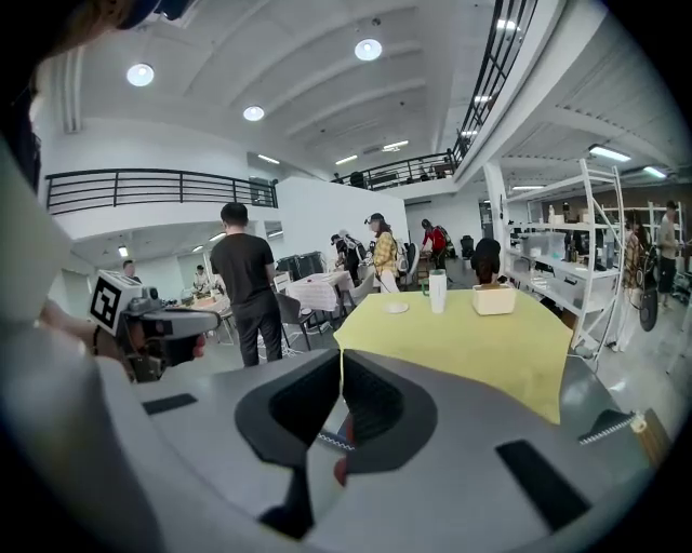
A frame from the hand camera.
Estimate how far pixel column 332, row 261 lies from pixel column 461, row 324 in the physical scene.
4.00 m or so.

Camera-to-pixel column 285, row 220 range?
Pixel column 285, row 220 sits about 5.24 m away.

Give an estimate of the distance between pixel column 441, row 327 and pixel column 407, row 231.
That's roughly 3.57 m.

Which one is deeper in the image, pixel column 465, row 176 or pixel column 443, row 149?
Pixel column 443, row 149 is the more distant one.

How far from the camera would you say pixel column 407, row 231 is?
The depth is 3.86 m.

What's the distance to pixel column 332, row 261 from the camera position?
About 4.54 m from the camera.

